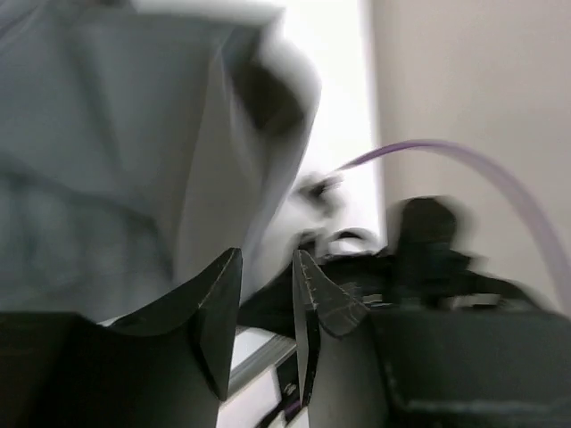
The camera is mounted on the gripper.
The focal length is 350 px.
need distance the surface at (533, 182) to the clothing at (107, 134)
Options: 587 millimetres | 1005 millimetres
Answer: 587 millimetres
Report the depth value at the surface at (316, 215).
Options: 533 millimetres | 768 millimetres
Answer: 533 millimetres
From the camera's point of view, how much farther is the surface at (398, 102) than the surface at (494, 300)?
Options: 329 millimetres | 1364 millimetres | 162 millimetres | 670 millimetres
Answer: 329 millimetres
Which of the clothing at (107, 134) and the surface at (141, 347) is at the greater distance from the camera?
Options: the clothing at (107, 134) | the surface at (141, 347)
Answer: the clothing at (107, 134)
